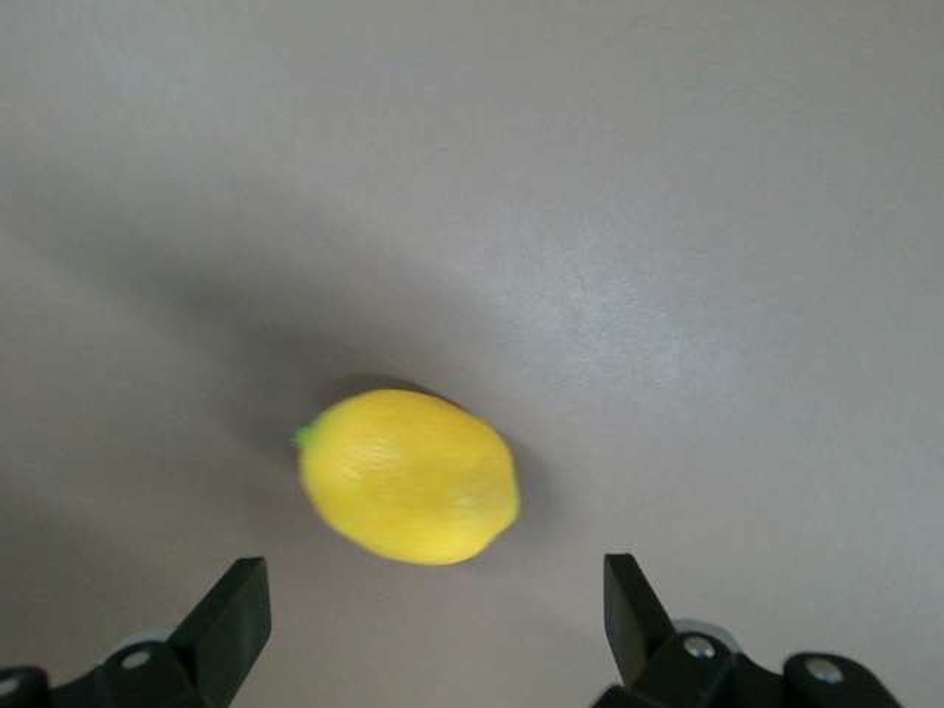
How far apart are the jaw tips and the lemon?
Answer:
4.6 cm
